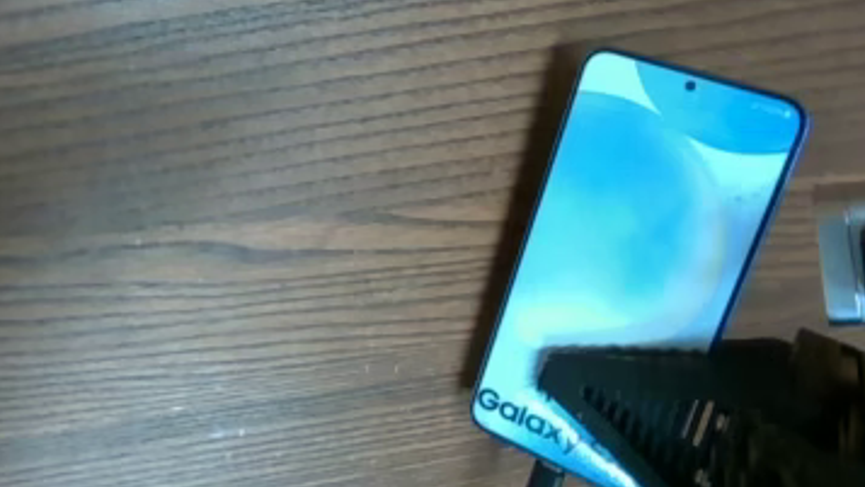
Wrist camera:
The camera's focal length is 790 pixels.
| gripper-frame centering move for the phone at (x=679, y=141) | Right 0.117 m, down 0.040 m. |
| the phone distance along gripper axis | 0.189 m. |
